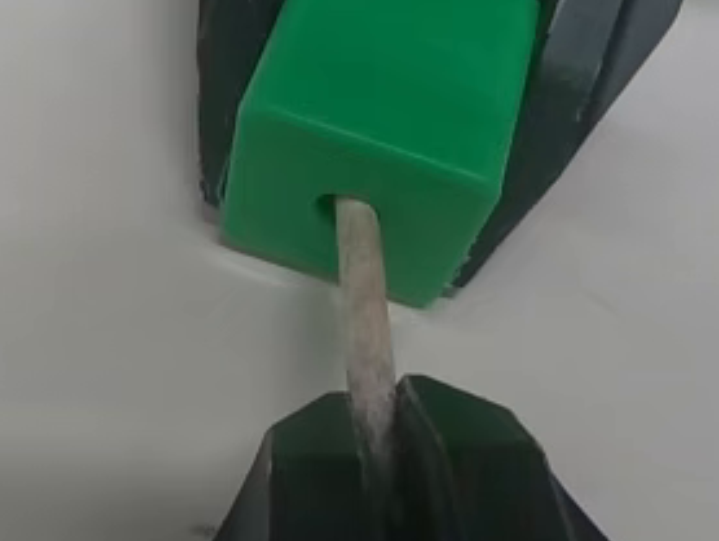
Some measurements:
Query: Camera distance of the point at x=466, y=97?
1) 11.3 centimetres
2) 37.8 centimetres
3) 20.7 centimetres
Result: 1)
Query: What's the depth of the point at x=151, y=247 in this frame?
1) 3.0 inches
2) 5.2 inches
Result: 2)
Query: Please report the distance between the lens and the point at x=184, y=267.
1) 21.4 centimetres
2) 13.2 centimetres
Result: 2)
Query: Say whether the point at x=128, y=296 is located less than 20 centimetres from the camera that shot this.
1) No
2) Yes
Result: 2)
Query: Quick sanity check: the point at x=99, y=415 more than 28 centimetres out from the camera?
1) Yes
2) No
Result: 2)
